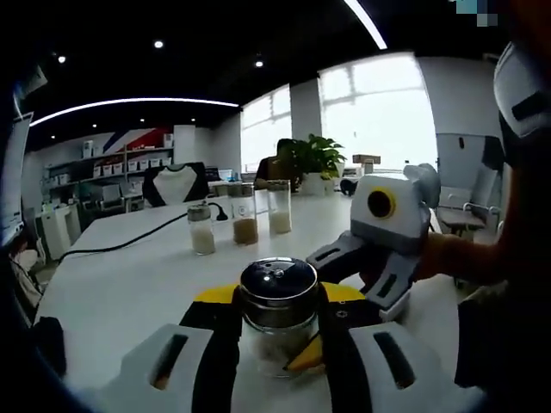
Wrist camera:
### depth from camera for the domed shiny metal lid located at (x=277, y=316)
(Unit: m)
0.080m

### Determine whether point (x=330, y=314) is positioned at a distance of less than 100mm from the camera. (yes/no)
Yes

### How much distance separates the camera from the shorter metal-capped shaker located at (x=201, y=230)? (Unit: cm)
30.3cm

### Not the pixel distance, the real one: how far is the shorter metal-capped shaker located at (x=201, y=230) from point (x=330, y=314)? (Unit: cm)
28.5cm

